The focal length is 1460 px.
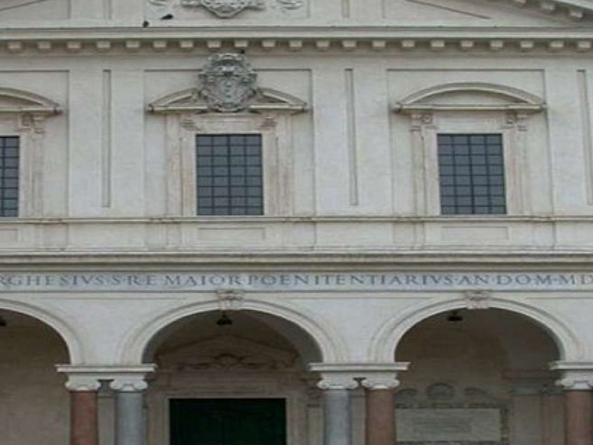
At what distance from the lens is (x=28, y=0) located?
25.6m

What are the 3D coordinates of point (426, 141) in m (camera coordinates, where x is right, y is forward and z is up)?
(2.25, 25.63, 1.41)

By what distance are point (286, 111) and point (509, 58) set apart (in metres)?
4.04

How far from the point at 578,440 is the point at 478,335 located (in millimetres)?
3745

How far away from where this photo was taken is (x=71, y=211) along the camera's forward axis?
2494 cm

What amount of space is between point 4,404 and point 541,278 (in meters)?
10.3

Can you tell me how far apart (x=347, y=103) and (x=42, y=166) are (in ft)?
17.7

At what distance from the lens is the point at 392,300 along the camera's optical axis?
81.9ft

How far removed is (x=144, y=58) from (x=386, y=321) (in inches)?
245

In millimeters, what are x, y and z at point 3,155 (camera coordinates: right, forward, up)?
(-5101, 25308, 1167)

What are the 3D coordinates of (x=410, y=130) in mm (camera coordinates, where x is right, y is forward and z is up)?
(1983, 25648, 1606)

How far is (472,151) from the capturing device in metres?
25.8

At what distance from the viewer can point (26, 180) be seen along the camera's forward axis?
2509 centimetres

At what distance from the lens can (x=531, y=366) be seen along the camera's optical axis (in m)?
27.8

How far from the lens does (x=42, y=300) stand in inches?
970

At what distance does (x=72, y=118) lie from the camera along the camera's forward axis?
2528 cm

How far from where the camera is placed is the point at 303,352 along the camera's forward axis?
88.8ft

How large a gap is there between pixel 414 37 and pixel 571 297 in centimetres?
520
